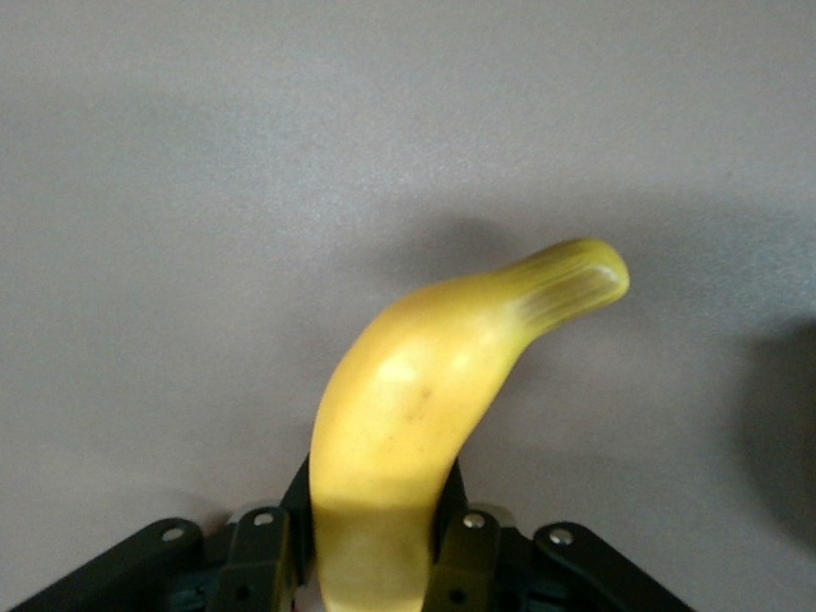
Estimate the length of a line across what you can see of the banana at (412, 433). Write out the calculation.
True span ≈ 9.6 cm
Endpoints: (318, 580), (527, 257)
Span in pixels = √((527 - 318)² + (580 - 257)²) = 385 px
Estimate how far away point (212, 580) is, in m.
0.105
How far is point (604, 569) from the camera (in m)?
0.099
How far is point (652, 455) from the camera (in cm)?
15.8
